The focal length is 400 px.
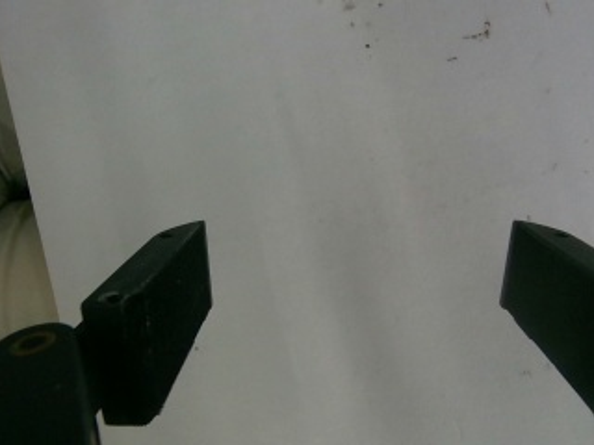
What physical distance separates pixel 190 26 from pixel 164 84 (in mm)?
32

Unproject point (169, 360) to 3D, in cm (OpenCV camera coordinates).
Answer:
(-2.6, 2.8, 8.4)

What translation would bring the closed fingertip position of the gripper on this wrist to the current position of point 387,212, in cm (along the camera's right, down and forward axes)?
(2.8, -1.1, 8.0)

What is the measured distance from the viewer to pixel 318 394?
0.19 metres

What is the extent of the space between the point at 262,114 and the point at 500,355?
0.16 meters

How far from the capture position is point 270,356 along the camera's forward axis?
197 millimetres

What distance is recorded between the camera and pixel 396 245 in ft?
0.63

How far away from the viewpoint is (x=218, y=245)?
20.2 centimetres

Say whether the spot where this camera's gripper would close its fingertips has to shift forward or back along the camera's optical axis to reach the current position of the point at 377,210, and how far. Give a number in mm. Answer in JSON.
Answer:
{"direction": "forward", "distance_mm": 81}

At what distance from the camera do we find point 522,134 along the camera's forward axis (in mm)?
185

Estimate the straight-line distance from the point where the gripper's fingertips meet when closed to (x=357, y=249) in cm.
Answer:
8.3

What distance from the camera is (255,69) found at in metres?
0.20

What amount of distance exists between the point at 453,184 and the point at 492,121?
35mm

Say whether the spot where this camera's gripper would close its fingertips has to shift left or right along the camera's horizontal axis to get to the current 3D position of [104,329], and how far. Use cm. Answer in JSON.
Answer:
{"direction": "left", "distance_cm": 4.8}

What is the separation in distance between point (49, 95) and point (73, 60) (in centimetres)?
2.2

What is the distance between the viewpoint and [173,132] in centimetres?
20.6

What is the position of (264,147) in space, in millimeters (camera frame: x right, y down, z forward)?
(-16, -37, 200)

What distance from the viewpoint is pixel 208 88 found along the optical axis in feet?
0.67

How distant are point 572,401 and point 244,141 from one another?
0.649 ft

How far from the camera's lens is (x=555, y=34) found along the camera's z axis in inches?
7.26

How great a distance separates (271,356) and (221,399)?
0.03 m

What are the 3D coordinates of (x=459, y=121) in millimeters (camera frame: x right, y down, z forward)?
(78, -48, 189)
